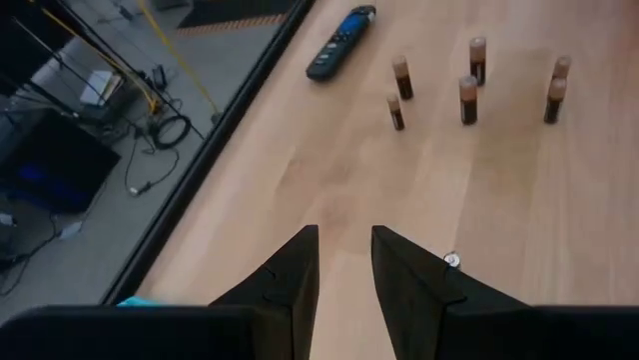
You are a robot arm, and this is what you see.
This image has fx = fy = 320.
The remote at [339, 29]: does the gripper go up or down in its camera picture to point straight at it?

Up.

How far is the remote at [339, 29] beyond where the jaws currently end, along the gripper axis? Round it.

38 cm.

